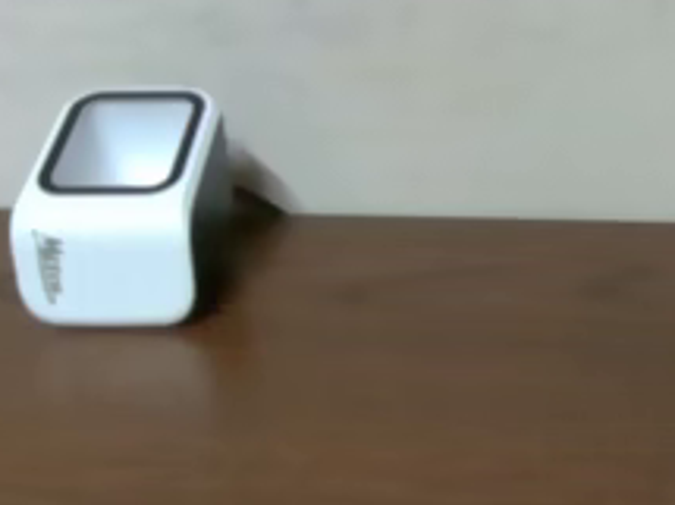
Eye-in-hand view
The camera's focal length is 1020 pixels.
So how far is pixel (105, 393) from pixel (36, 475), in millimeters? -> 60
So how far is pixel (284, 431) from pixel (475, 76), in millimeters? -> 251
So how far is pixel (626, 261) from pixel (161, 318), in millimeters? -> 248
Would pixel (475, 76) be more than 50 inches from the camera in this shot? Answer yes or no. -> No
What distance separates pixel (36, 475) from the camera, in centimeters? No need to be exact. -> 43
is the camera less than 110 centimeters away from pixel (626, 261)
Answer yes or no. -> Yes
